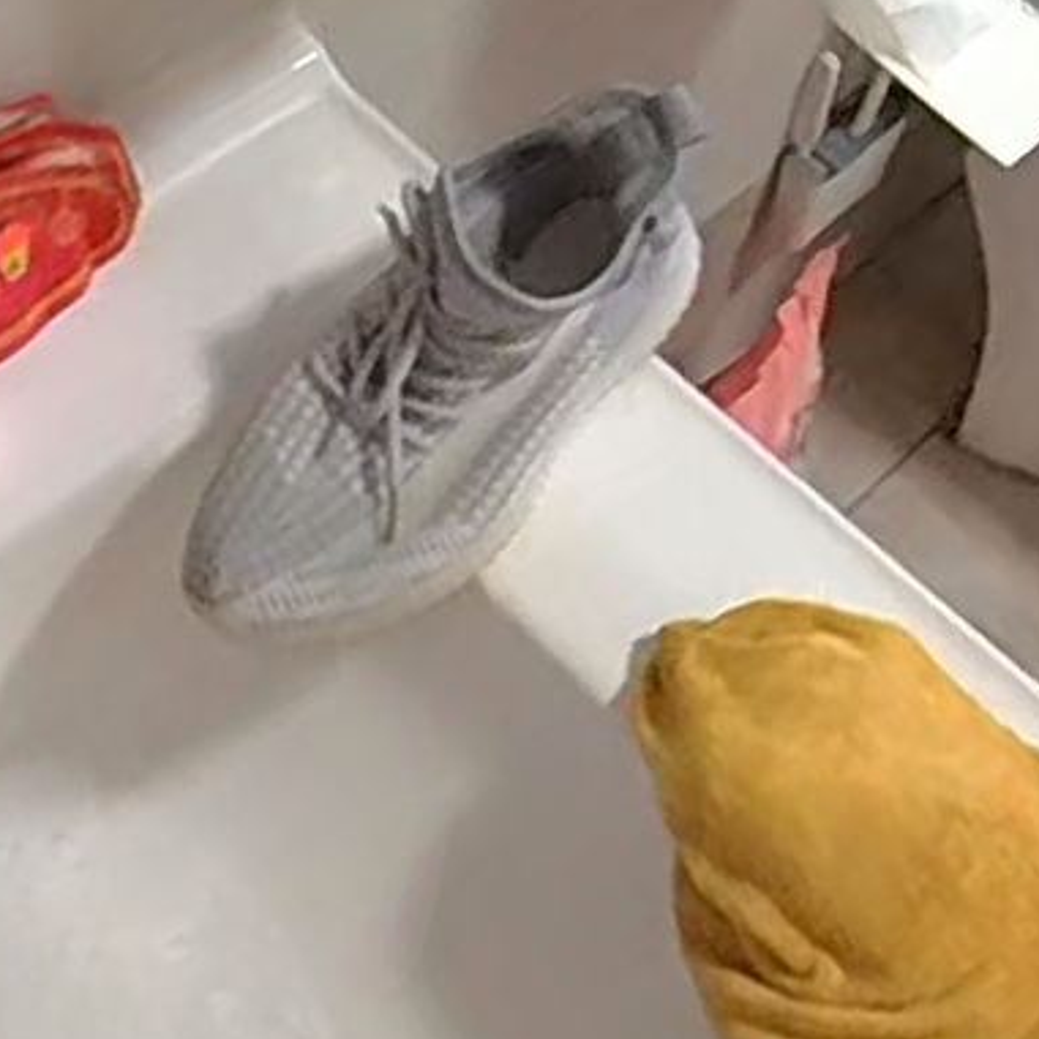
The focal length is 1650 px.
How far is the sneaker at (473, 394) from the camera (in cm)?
58.9
